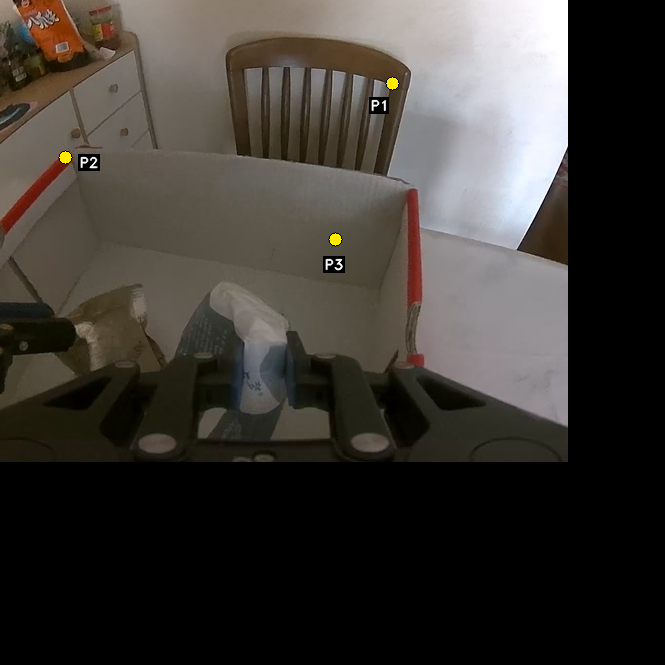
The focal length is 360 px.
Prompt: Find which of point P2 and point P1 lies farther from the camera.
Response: Point P1

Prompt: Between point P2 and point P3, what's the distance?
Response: 23.4 cm

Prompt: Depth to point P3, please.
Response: 26.9 cm

